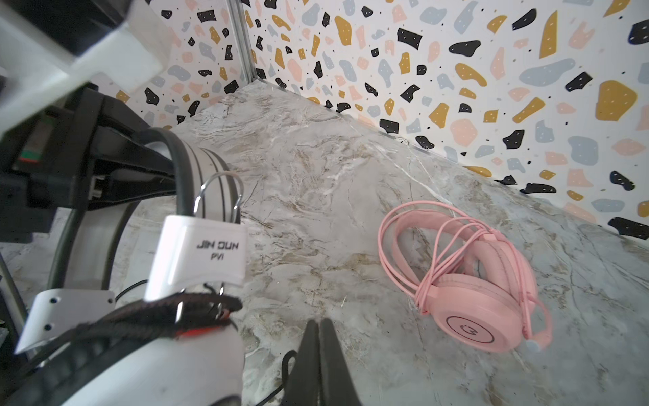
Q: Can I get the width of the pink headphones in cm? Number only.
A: 15.8
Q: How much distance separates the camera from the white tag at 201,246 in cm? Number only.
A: 11.1
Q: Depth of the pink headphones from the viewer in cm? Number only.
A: 26.1
